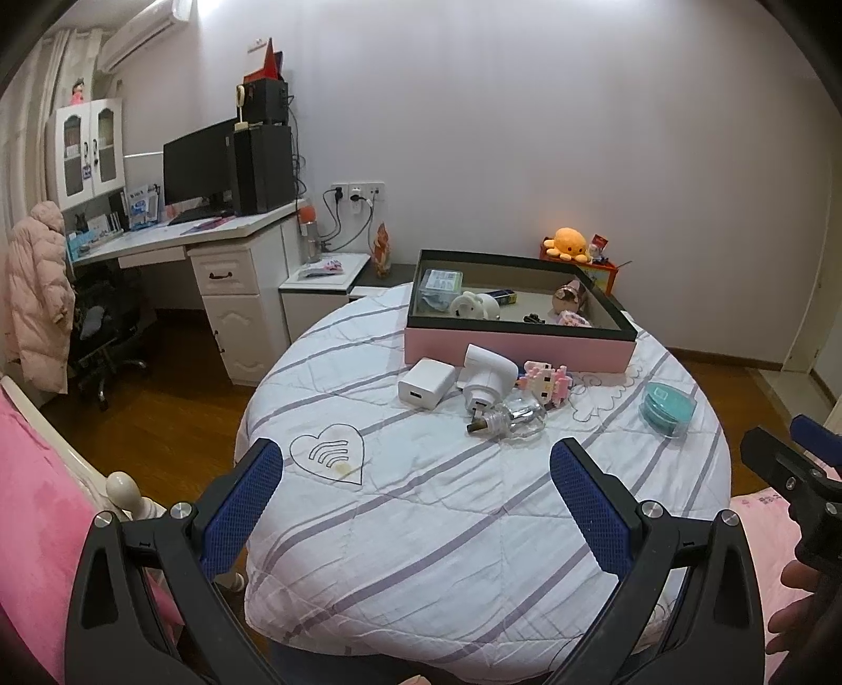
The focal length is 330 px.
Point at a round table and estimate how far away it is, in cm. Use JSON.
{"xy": [421, 506], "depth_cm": 22.1}
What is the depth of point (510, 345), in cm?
34.5
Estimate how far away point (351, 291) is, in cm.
126.3
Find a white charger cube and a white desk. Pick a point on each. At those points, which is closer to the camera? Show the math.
White charger cube: at (425, 383), depth ≈ 30.9 cm
White desk: at (211, 248), depth ≈ 98.3 cm
Comparison: 30.9 < 98.3
Closer: white charger cube
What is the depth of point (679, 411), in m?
0.253
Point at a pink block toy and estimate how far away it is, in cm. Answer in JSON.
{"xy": [548, 380], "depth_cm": 30.2}
